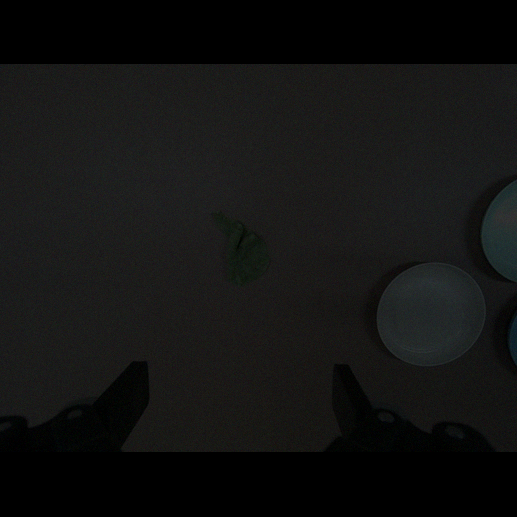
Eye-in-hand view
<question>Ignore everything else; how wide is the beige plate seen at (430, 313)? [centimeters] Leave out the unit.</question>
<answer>20.1</answer>
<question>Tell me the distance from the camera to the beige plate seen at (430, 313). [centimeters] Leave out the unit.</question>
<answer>59.1</answer>
